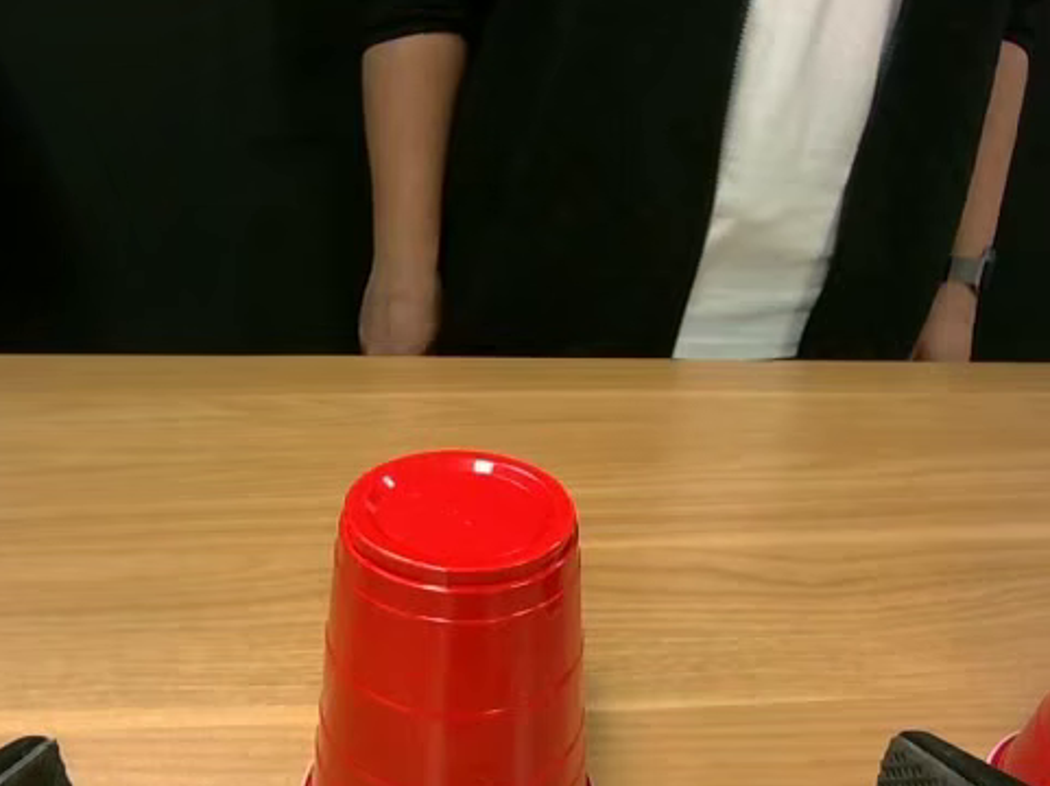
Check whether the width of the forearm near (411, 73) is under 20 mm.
no
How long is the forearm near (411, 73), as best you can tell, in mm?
The span of the forearm near (411, 73) along its longest direction is 163 mm.
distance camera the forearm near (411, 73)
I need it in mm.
Relative to the camera, the forearm near (411, 73) sits at a depth of 599 mm.
